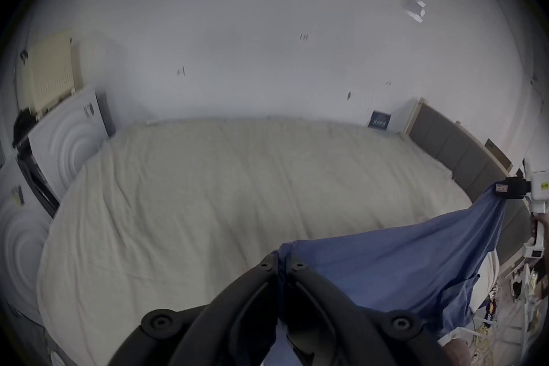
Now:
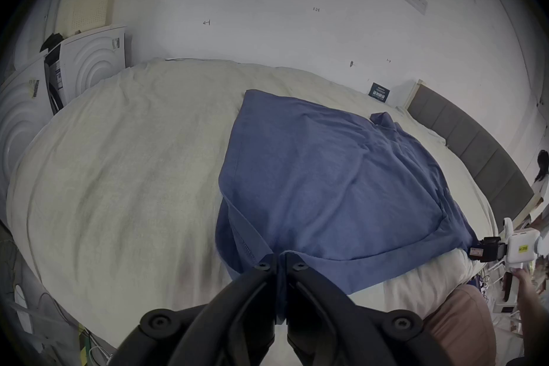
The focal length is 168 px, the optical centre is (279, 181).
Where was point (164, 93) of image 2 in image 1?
[155, 229]
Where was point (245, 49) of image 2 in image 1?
[230, 100]
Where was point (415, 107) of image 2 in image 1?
[418, 133]
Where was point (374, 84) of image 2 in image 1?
[374, 112]
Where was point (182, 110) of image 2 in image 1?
[187, 275]
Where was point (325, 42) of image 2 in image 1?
[317, 76]
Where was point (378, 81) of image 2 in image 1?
[378, 107]
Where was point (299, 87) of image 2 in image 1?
[298, 168]
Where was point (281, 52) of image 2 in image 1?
[269, 97]
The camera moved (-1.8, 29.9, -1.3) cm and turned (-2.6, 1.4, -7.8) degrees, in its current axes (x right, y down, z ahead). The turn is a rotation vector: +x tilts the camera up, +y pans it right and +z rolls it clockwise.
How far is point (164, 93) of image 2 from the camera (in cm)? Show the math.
Same point in image 1: (155, 229)
Lens distortion: too large to triangulate
Depth by eye ≈ 34.2 cm
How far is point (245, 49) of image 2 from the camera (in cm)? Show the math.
Same point in image 1: (230, 100)
Lens distortion: too large to triangulate
Depth by eye ≈ 82.8 cm
